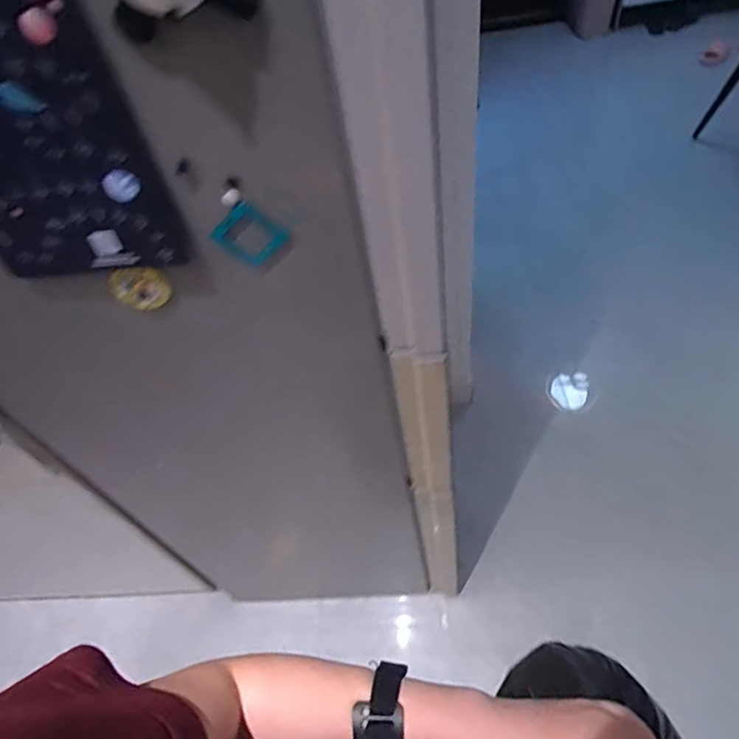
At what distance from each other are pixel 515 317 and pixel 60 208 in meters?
1.533

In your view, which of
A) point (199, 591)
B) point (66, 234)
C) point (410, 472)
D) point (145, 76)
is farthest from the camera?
point (199, 591)

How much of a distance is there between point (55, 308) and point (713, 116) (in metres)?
2.726

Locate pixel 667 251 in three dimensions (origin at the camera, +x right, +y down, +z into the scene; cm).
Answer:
(116.5, -45.9, 200.4)

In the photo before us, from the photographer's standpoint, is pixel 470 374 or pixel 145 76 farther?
pixel 470 374

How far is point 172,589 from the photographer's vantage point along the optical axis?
1464mm

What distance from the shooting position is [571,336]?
1771mm

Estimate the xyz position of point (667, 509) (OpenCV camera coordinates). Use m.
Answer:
(1.018, 0.477, 1.751)

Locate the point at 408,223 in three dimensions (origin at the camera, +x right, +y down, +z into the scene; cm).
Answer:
(3.6, -13.7, 47.9)

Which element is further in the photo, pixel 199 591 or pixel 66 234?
pixel 199 591

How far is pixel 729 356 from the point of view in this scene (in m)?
1.748

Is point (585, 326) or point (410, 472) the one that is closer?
point (410, 472)

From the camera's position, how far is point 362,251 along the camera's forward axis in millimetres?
526

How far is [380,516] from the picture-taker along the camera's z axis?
1.531 metres

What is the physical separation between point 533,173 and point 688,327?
2.883ft

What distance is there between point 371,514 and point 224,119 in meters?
1.297

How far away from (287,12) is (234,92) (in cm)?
6.6

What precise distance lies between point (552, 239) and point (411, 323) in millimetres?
1577

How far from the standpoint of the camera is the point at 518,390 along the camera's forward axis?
172.0 cm

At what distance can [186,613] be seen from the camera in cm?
144.1

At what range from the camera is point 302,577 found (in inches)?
61.13

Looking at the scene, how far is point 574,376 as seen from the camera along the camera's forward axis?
1747 millimetres

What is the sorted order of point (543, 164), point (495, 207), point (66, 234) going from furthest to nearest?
point (543, 164) → point (495, 207) → point (66, 234)
